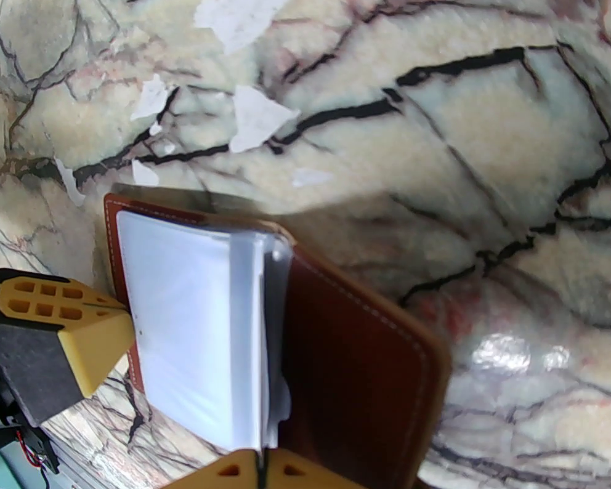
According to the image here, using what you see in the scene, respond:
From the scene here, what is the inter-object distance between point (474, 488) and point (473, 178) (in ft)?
0.373

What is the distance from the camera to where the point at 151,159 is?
146mm

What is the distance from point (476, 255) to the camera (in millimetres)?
105

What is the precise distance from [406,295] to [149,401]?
138mm

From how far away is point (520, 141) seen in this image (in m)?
0.091

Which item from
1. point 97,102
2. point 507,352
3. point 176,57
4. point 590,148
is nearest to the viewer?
point 590,148

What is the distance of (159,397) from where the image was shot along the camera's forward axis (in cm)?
17.5

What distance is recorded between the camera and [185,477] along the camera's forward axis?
70 mm

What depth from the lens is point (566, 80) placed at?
80mm

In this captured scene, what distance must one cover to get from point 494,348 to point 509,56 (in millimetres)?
80

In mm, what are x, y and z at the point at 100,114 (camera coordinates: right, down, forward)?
(-86, -55, 152)

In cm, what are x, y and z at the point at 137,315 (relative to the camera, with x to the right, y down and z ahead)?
(-7.1, 3.1, 16.4)

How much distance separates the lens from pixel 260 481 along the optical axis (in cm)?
7.1

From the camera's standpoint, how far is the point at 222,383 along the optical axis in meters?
0.143

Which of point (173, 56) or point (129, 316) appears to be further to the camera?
point (129, 316)

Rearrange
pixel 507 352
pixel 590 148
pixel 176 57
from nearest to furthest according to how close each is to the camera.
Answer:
pixel 590 148, pixel 507 352, pixel 176 57

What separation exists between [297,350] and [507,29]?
0.349 feet

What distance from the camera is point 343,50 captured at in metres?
0.103

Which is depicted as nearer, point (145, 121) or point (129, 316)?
point (145, 121)

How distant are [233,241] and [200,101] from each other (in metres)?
0.049

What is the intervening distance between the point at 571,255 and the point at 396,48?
7.1cm

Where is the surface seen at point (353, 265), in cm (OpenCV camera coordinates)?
(1.4, 0.6, 12.2)

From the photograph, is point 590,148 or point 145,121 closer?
point 590,148
